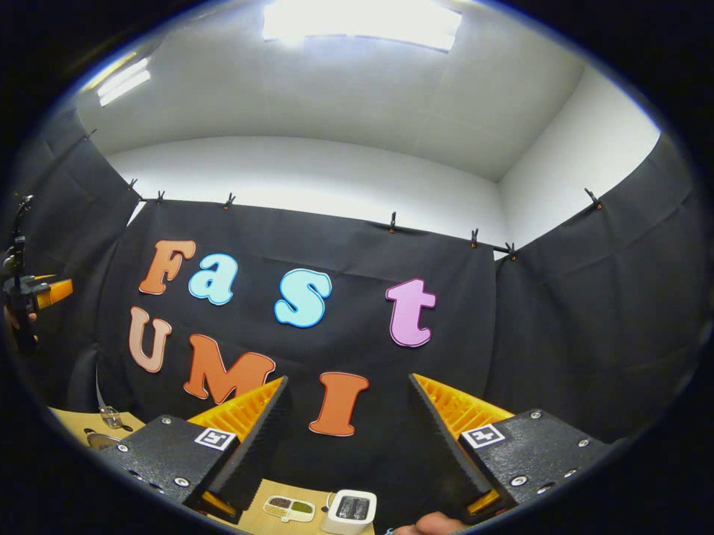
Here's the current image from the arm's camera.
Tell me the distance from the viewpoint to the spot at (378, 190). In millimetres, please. 1757 millimetres
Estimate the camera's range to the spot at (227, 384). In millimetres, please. 563 millimetres
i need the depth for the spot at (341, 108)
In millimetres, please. 1533 millimetres
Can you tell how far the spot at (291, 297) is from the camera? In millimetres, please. 658 millimetres
